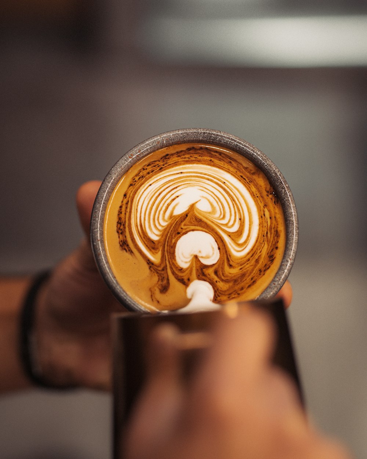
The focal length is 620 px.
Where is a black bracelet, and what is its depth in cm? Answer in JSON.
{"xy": [30, 336], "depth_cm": 35.5}
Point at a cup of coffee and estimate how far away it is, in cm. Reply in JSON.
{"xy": [193, 224], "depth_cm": 26.5}
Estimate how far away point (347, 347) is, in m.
0.37
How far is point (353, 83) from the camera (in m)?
0.39
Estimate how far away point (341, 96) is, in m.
0.39
